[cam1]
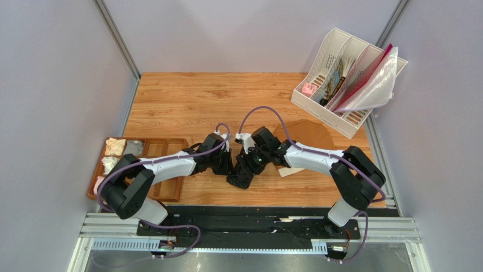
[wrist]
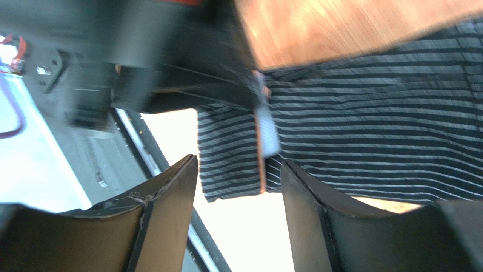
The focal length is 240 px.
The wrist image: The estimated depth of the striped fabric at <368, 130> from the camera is 15 centimeters.
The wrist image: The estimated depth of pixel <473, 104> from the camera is 13 centimeters.
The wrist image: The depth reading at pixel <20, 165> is 39 centimeters.
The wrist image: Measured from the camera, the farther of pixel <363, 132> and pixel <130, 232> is pixel <363, 132>.
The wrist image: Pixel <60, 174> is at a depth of 33 centimeters.
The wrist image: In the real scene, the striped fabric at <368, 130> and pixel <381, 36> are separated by 6 centimeters, point to point.
